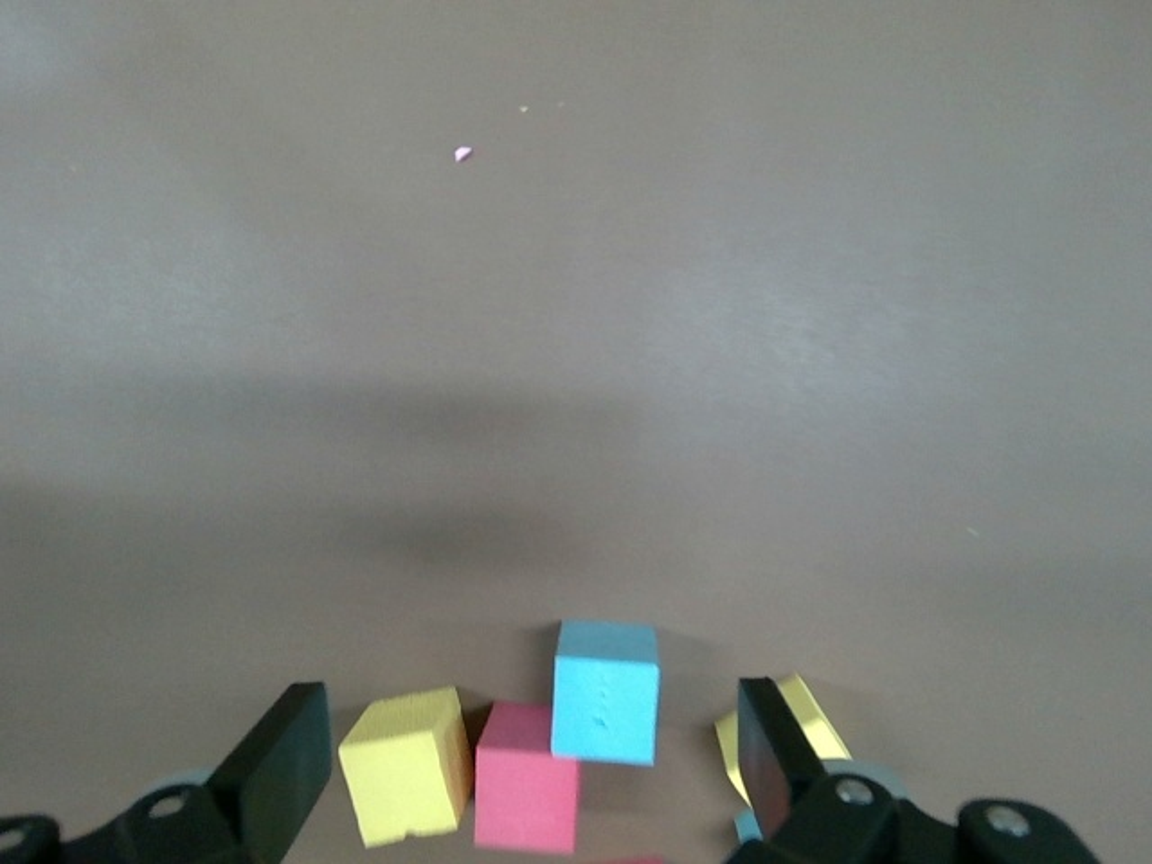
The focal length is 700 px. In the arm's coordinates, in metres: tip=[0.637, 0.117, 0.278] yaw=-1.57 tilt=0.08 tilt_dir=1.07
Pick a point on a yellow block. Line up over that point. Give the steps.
Yellow block: at (405, 760)
Spot straight below the gripper: (592, 495)
Offset right in the picture: about -0.106 m
Offset up in the picture: about -0.145 m
Picture right, in the arm's axes = (cos(yaw), sin(yaw)) = (cos(-1.57), sin(-1.57)) = (0.001, -1.000)
Picture up, in the arm's axes = (-sin(yaw), cos(yaw)) = (1.000, 0.001)
Move = offset right * picture right + offset up * picture up = -0.106 * (0.001, -1.000) + (-0.145) * (1.000, 0.001) = (-0.145, 0.106) m
Target = tip + move = (0.637, 0.117) + (-0.145, 0.106) = (0.492, 0.223) m
Length of the move = sqrt((-0.145)^2 + 0.106^2) = 0.180 m
Already lined up (within 0.02 m)? 0.180 >= 0.02, so no
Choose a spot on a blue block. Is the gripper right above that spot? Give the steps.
Blue block: at (605, 701)
Spot straight below the gripper: (592, 495)
Offset right in the picture: about 0.009 m
Offset up in the picture: about -0.109 m
Picture right, in the arm's axes = (cos(yaw), sin(yaw)) = (cos(-1.57), sin(-1.57)) = (0.001, -1.000)
Picture up, in the arm's axes = (-sin(yaw), cos(yaw)) = (1.000, 0.001)
Move = offset right * picture right + offset up * picture up = 0.009 * (0.001, -1.000) + (-0.109) * (1.000, 0.001) = (-0.109, -0.009) m
Target = tip + move = (0.637, 0.117) + (-0.109, -0.009) = (0.528, 0.108) m
Length of the move = sqrt((-0.109)^2 + (-0.009)^2) = 0.109 m
Lined up (within 0.02 m)? 0.109 >= 0.02, so no
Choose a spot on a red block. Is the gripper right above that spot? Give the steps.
Red block: at (526, 783)
Spot straight below the gripper: (592, 495)
Offset right in the picture: about -0.037 m
Offset up in the picture: about -0.158 m
Picture right, in the arm's axes = (cos(yaw), sin(yaw)) = (cos(-1.57), sin(-1.57)) = (0.001, -1.000)
Picture up, in the arm's axes = (-sin(yaw), cos(yaw)) = (1.000, 0.001)
Move = offset right * picture right + offset up * picture up = -0.037 * (0.001, -1.000) + (-0.158) * (1.000, 0.001) = (-0.158, 0.037) m
Target = tip + move = (0.637, 0.117) + (-0.158, 0.037) = (0.479, 0.154) m
Length of the move = sqrt((-0.158)^2 + 0.037^2) = 0.162 m
Lined up (within 0.02 m)? 0.162 >= 0.02, so no
